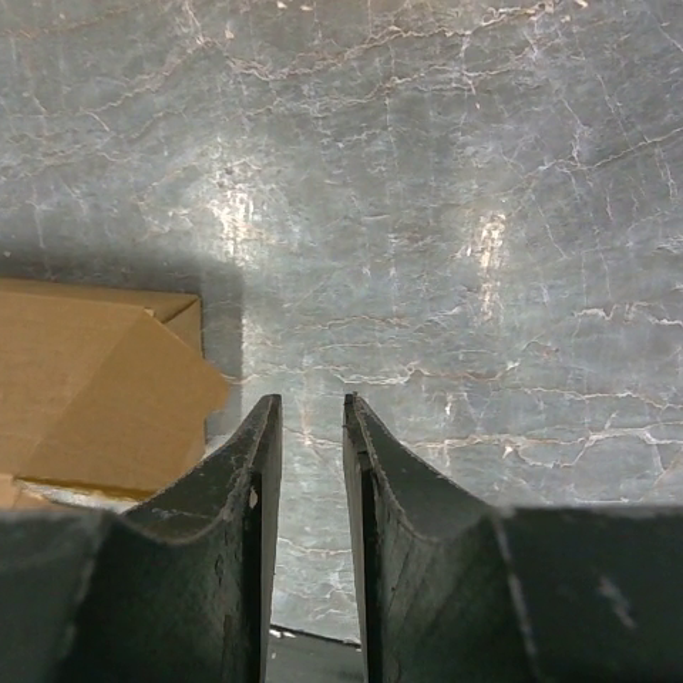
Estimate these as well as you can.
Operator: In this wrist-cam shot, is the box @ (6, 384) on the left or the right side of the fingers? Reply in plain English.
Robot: To line up with the box @ (6, 384), the gripper must shift left.
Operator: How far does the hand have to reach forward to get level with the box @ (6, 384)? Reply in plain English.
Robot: The box @ (6, 384) lies ahead of the gripper tips, along the gripper axis, by 3.5 centimetres.
